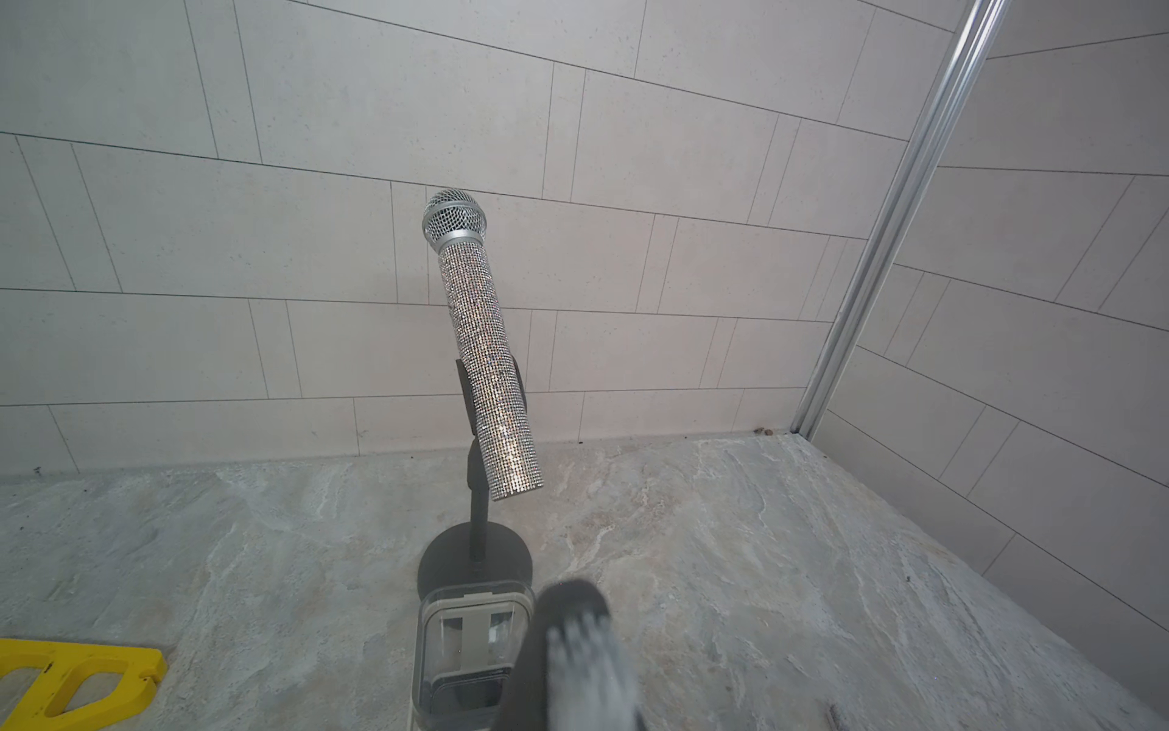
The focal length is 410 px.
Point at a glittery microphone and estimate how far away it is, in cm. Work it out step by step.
Pixel: (452, 219)
Endpoints: (446, 190), (522, 491)
Span in the image = √((522 − 446)² + (491 − 190)²) = 310 px
Actual span ≈ 21.4 cm
Distance from the camera = focal length × actual span ÷ span in the image = 410 × 21.4 ÷ 310 = 28.3 cm
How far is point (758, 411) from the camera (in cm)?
74.1
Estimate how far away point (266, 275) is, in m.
0.45
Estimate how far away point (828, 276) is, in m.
0.66
